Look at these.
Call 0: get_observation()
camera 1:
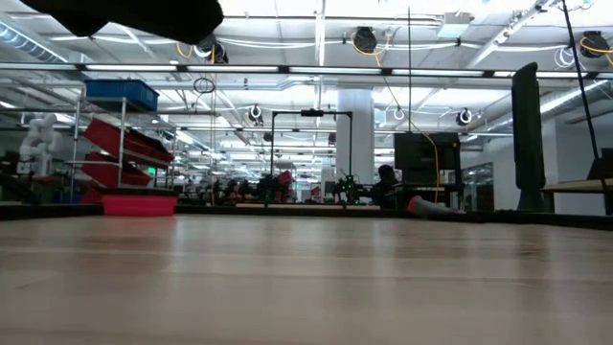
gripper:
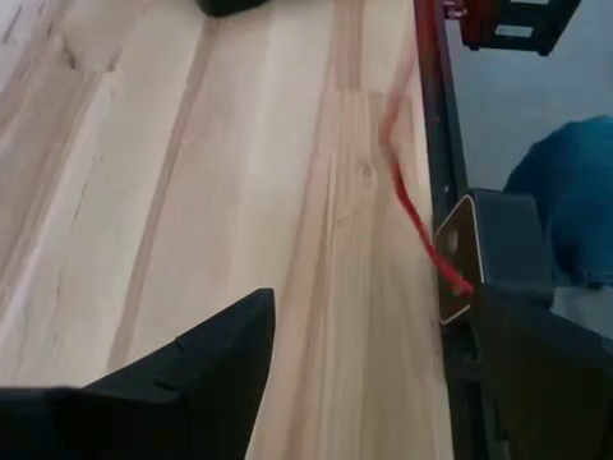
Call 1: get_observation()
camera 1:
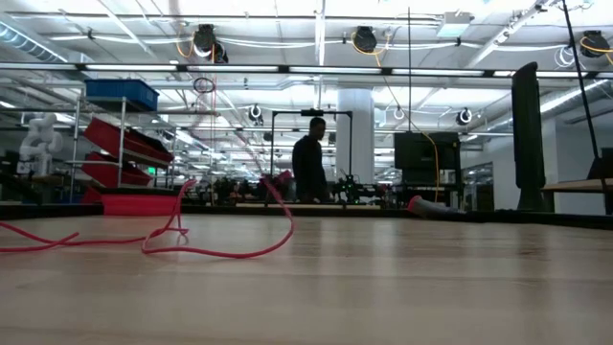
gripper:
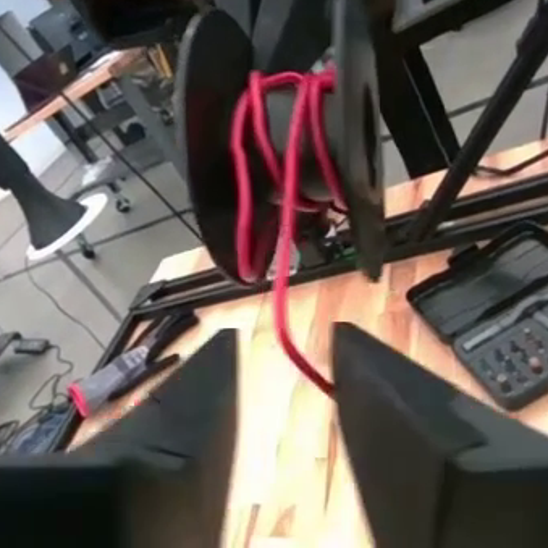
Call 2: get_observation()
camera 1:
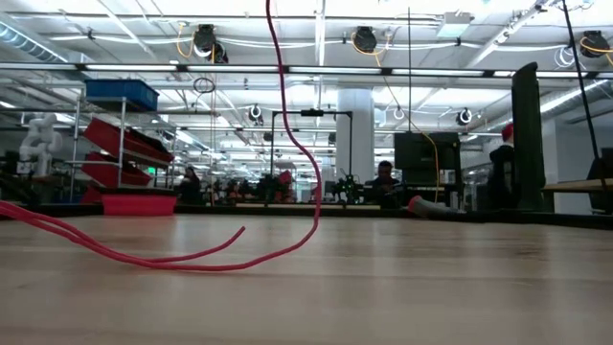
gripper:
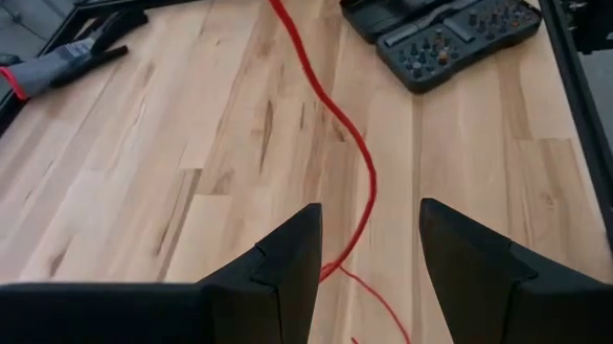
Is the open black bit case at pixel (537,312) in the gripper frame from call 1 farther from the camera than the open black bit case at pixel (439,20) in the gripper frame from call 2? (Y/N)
Y.

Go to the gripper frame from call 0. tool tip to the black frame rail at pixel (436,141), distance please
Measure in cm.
15.1 centimeters.

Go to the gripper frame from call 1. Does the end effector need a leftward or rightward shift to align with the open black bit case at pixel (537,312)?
Right.

